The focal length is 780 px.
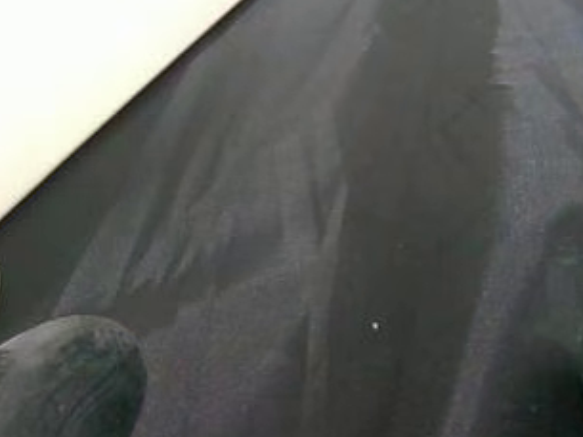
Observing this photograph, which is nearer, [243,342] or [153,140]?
[243,342]

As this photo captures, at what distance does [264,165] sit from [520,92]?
73 millimetres

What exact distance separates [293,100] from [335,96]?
1.3 centimetres

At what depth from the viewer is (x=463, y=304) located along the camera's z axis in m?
0.14

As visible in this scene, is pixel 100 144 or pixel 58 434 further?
pixel 100 144

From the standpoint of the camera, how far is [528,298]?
132 millimetres

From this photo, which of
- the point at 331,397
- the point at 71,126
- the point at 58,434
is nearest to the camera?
the point at 58,434

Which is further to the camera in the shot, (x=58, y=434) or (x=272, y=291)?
(x=272, y=291)

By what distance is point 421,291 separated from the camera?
0.469ft

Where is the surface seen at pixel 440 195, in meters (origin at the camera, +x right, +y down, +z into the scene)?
(0.033, -0.005, 0.172)

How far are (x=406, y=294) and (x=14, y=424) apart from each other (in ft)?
0.29

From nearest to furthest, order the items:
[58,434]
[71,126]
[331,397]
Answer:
1. [58,434]
2. [331,397]
3. [71,126]

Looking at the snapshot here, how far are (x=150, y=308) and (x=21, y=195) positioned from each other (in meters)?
0.06

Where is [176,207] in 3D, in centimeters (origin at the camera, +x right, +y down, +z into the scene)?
(-2.7, -0.3, 18.3)

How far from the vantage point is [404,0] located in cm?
29.9

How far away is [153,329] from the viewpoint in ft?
0.47

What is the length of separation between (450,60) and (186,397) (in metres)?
0.16

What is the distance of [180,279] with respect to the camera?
0.519 feet

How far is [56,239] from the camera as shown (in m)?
0.17

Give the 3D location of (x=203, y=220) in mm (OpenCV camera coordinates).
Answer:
(-20, 1, 178)

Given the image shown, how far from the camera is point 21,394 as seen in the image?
0.240 feet

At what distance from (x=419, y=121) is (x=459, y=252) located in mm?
69

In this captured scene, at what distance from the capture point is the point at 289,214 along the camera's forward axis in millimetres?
176
